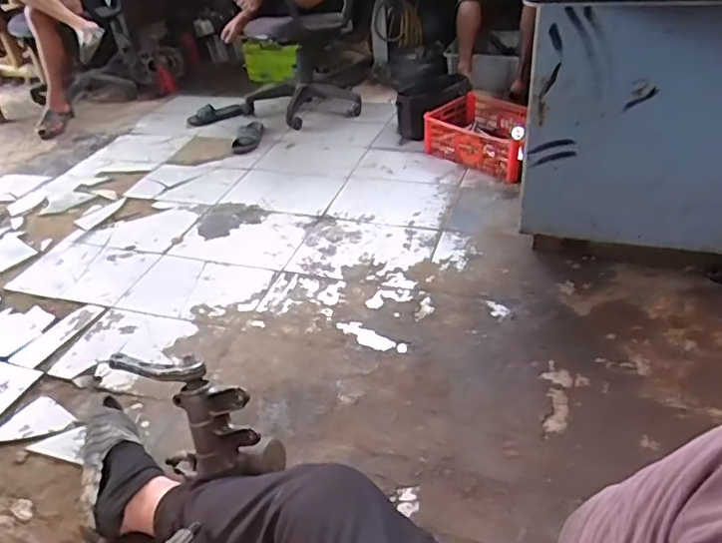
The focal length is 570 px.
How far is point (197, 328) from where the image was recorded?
142.9 cm

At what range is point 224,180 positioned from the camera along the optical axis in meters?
1.962

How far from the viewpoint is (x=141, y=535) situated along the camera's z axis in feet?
3.185

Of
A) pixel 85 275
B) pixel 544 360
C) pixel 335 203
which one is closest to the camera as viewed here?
pixel 544 360

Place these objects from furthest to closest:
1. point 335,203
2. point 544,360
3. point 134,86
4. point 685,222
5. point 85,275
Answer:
point 134,86 → point 335,203 → point 85,275 → point 544,360 → point 685,222

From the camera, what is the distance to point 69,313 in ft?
4.934

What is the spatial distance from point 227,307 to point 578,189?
89.1cm

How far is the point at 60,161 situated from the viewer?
2207mm

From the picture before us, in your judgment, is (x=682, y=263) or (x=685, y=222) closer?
(x=685, y=222)

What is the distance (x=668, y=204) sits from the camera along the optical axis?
106.1 cm

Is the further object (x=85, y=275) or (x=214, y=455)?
(x=85, y=275)

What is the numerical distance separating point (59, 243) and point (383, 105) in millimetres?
1301

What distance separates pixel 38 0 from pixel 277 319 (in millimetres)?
1665

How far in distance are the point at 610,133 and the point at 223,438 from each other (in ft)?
2.882

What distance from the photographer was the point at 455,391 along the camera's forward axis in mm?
1177

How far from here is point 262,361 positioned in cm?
132.2

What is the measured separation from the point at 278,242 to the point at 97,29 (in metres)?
1.248

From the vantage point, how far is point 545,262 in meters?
1.419

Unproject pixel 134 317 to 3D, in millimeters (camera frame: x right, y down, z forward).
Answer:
(-587, 120, 1487)

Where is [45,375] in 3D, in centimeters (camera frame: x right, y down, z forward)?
(-73.6, 24.3, 134.1)

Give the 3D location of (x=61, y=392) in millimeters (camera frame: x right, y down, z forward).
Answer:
(-679, 275, 1303)

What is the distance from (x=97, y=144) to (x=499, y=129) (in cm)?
156.2

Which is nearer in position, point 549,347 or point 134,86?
point 549,347
